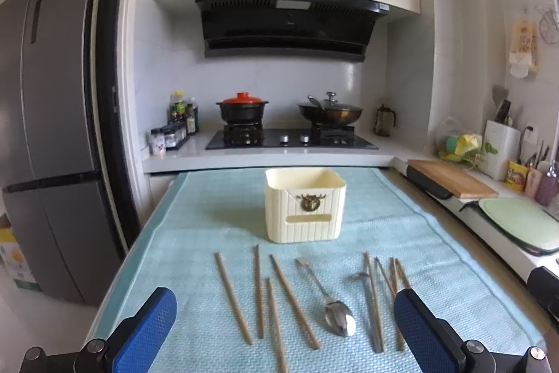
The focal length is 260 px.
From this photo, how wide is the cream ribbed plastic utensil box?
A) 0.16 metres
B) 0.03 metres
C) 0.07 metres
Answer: A
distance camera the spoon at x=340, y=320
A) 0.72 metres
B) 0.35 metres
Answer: B
